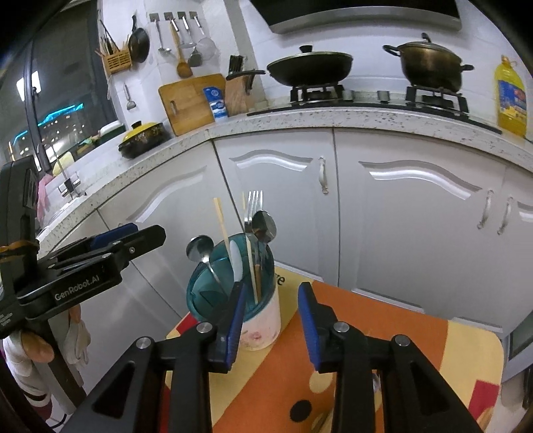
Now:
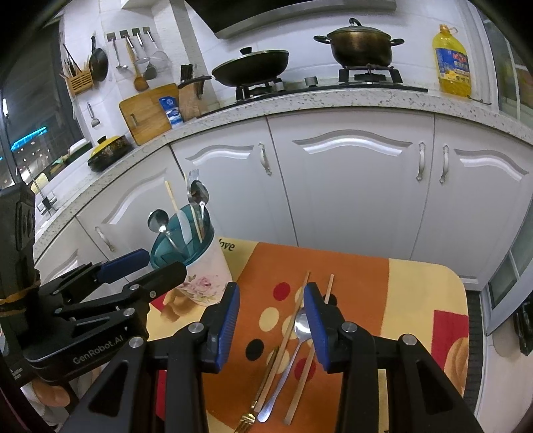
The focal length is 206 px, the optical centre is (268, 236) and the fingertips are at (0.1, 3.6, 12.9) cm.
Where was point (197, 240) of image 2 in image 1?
[249, 280]
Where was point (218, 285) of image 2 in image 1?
[267, 336]
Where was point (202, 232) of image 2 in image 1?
[258, 275]
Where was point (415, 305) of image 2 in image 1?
[462, 374]
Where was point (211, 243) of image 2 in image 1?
[272, 298]
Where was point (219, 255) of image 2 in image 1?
[275, 306]
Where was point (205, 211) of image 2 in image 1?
[267, 250]
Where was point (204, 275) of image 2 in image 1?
[257, 330]
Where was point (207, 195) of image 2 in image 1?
[274, 231]
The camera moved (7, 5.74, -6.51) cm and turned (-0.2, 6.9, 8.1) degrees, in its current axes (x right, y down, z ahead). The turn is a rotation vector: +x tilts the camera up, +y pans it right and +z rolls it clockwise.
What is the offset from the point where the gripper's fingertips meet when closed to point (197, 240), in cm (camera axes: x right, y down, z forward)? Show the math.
In image 1: (249, 280)
Lens distortion: small
Corrected for the turn = (249, 280) rotated by (0.2, -6.9, -8.1) degrees = (230, 284)
Parallax in y = 284 - 240 = 44 px
Pixels from centre = 284 - 236 = 48 px
Depth = (focal length * move down - pixels from centre * move ahead) / parallax = (206 * 5.74 - 48 * (-6.51)) / 44 = (1182.44 - (-312.48)) / 44 = 1494.92 / 44 = 34.0 cm
Right of the camera ≈ -12.3 cm
Down from the camera ≈ 0.7 cm
From the fingertips = (right, down, depth) - fingertips = (-12.3, 0.7, 34.0) - (0.1, 3.6, 12.9) = (-12.4, -2.9, 21.1) cm
Between the fingers? no
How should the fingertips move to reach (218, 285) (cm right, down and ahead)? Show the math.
In image 1: (267, 336)
Lens distortion: too large to triangulate
Depth by eye ≈ 32.5 cm
Right of the camera ≈ -8.2 cm
Down from the camera ≈ 8.1 cm
From the fingertips = (right, down, depth) - fingertips = (-8.2, 8.1, 32.5) - (0.1, 3.6, 12.9) = (-8.3, 4.5, 19.6) cm
Between the fingers? no
